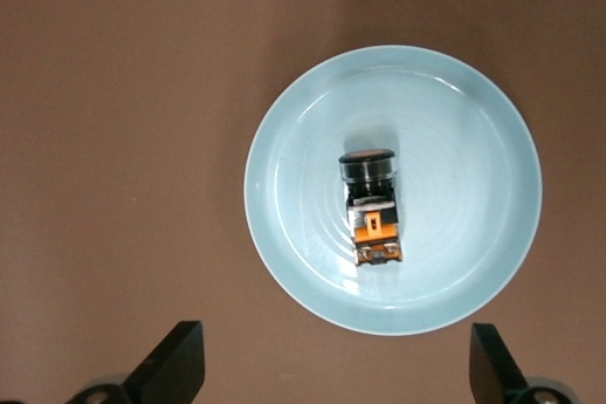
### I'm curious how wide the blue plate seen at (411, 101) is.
18.5 centimeters

